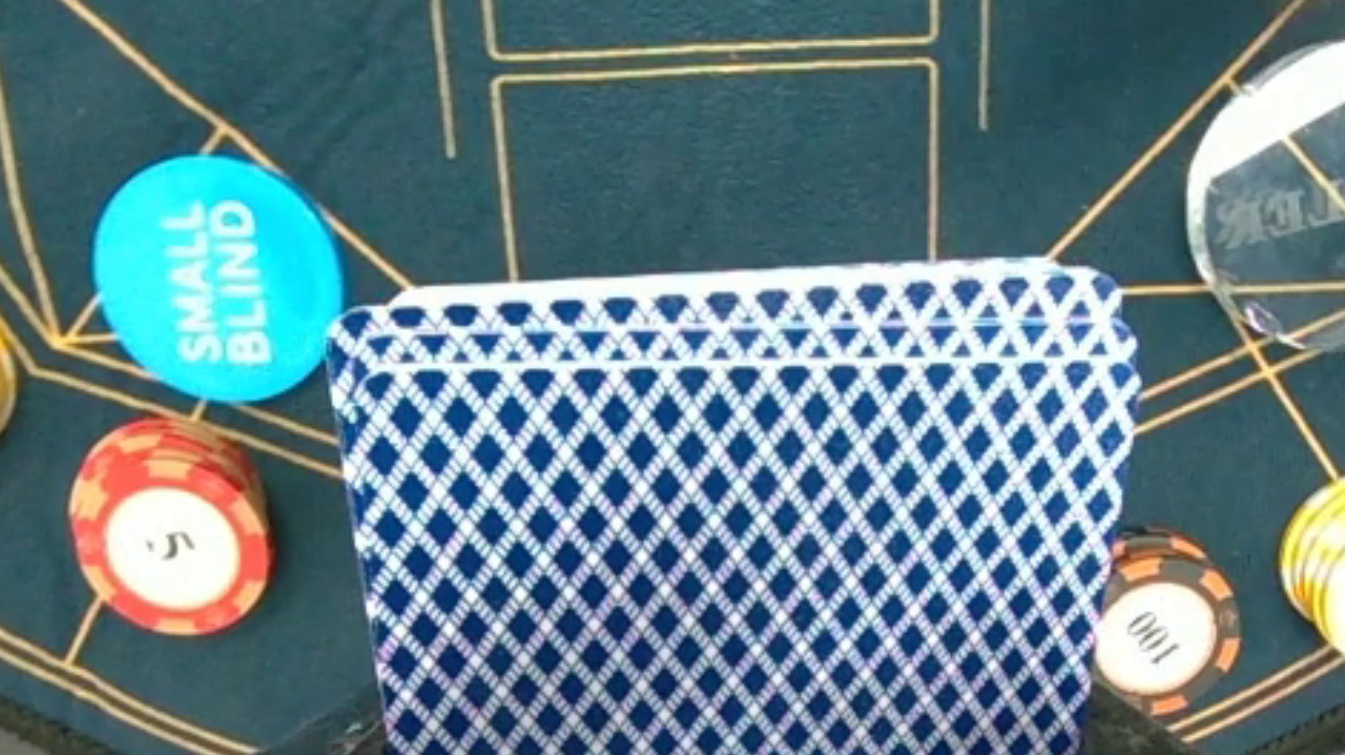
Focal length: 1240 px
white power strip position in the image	not visible
